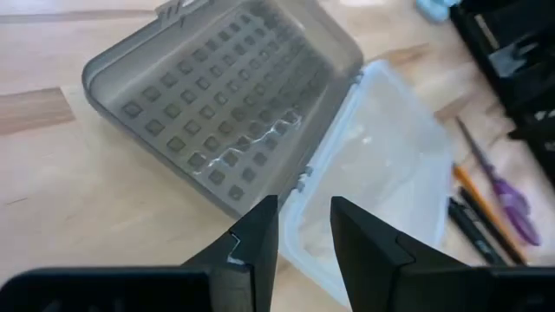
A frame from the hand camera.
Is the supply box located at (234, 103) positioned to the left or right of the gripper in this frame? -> Hmm, left.
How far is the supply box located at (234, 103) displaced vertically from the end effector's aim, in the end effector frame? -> 2.0 cm up relative to the gripper axis.
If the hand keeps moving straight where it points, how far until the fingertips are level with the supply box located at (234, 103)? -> It's 13.6 cm.
